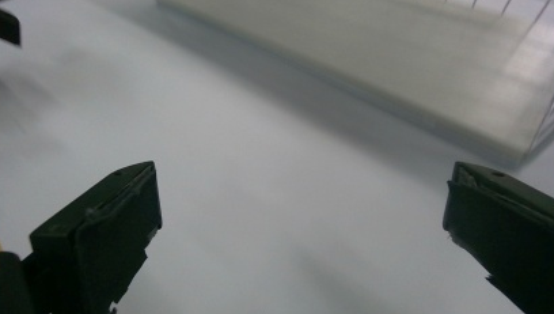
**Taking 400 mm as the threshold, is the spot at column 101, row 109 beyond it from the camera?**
nope

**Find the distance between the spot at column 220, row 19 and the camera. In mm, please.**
289 mm

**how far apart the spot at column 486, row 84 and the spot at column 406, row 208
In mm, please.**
115 mm

